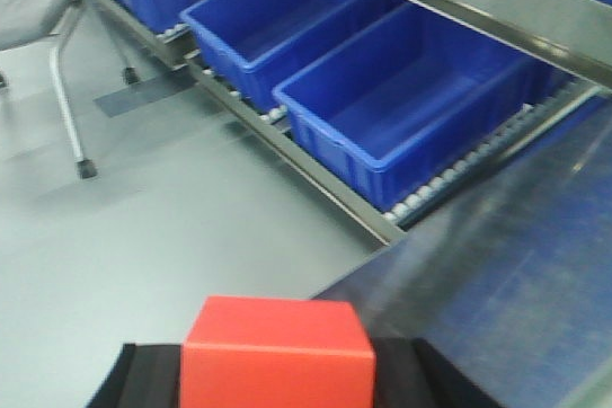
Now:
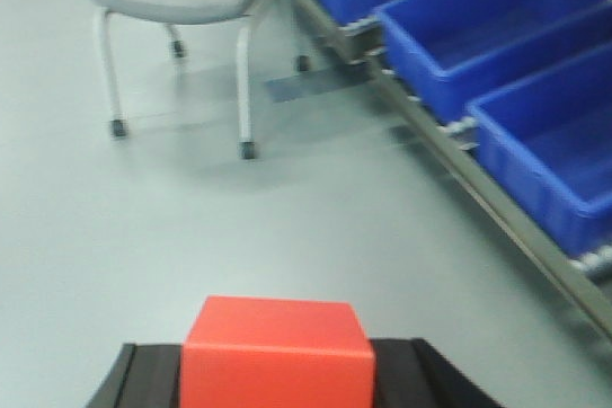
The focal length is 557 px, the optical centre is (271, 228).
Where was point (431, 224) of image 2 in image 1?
[275, 212]
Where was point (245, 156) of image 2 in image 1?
[83, 175]
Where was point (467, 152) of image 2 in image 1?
[286, 135]
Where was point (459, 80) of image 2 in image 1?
[264, 69]
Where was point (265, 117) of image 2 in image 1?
[100, 134]
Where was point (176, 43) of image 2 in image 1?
out of view
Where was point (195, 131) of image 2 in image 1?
[26, 160]
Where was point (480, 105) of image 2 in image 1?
[282, 90]
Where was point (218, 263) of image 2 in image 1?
[66, 293]
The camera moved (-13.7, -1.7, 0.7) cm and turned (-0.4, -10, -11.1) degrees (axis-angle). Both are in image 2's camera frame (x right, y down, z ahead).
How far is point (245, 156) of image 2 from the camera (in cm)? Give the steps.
Match in image 1: (83, 175)
Lens distortion: small
With the camera's turn undone = (83, 175) rotated by (0.4, 10, 11.1) degrees = (199, 149)
Disparity in x = 199 - 245 = -46 px
Pixels from centre = 199 - 271 = -72 px
Depth = (focal length · move right - pixels from centre · move ahead) / disparity = (557 · (-13.7) - (-72) · 0.7) / (-46) = (-7630.9 - (-50.4)) / (-46) = -7580.5 / (-46) = 164.8 cm
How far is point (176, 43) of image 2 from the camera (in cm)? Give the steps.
Match in image 1: out of view, so can't triangulate
Estimated depth ≈ 210.5 cm
